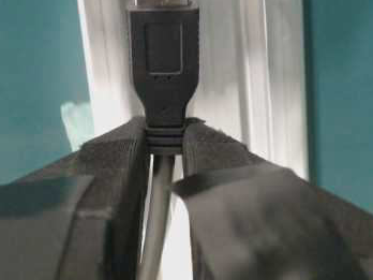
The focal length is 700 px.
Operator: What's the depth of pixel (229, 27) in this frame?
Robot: The picture puts pixel (229, 27) at a depth of 19.1 cm.
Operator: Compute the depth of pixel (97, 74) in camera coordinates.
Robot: The camera sees pixel (97, 74) at a depth of 19.6 cm.
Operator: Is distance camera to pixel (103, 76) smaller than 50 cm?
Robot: Yes
